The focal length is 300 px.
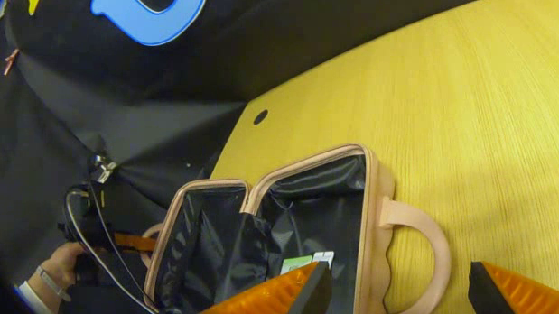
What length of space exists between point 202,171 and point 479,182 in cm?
81.3

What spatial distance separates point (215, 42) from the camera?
642 millimetres

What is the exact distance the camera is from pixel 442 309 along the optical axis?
21.0cm

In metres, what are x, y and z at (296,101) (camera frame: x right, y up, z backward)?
(0.038, 0.150, -0.687)

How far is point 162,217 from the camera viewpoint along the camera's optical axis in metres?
0.875

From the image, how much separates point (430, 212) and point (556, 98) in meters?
0.230

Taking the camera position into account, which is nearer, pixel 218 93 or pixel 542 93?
pixel 542 93

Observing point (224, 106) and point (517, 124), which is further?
point (224, 106)

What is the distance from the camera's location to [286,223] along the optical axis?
428 millimetres

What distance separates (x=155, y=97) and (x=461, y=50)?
816 mm

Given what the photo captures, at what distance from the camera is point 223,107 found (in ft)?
2.979

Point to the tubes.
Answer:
(308, 260)

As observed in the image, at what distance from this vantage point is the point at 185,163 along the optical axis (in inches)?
35.93

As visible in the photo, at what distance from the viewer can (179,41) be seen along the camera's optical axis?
0.633 m

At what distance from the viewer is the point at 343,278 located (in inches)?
11.59

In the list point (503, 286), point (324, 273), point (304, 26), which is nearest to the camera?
point (503, 286)

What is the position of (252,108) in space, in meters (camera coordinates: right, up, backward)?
(-0.088, 0.161, -0.870)

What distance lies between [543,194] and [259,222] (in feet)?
1.197
